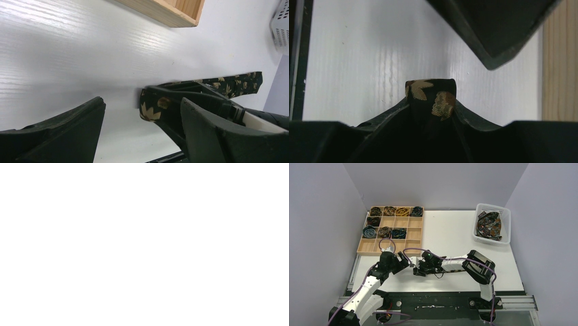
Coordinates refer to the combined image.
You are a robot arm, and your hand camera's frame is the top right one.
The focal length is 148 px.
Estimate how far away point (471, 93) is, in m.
0.153
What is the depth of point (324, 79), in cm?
15.0
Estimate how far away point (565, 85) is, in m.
0.130
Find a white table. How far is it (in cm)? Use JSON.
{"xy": [356, 67], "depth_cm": 15.2}
